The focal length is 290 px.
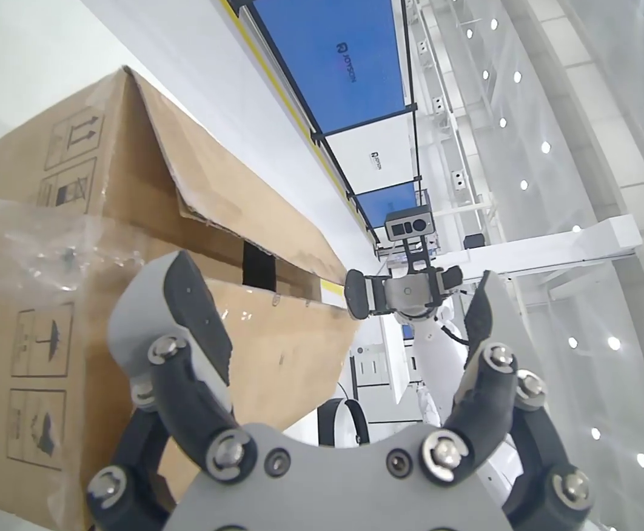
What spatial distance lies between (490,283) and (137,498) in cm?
12.4

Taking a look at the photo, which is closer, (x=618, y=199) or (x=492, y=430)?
(x=492, y=430)

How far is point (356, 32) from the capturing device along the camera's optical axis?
207.1 cm

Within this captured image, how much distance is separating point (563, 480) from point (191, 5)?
7.068 feet

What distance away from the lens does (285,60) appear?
227.6cm

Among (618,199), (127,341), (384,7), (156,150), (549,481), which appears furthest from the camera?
(618,199)

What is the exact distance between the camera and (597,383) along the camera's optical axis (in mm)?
5787

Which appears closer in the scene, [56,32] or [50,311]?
[50,311]

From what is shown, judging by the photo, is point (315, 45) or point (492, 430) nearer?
point (492, 430)

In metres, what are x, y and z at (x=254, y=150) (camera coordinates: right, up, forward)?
(-0.448, 0.769, 1.922)

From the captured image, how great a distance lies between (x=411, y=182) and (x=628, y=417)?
7.124m

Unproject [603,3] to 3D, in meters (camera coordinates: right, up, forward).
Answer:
(5.366, 5.041, 4.428)

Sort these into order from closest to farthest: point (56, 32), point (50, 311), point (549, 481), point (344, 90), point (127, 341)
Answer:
point (549, 481) → point (127, 341) → point (50, 311) → point (56, 32) → point (344, 90)

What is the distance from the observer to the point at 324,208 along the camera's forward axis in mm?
3198

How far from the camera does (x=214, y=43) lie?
5.369 ft

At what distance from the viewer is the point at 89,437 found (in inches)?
4.77

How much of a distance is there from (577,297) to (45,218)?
8.295 meters

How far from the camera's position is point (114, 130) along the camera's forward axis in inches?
6.06

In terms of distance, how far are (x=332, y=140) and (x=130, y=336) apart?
3.346 m

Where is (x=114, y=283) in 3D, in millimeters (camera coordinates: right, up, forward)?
(-101, -9, 143)

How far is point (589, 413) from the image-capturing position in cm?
578.5

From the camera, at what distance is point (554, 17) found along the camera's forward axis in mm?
5383

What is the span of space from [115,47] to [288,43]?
7.586 feet
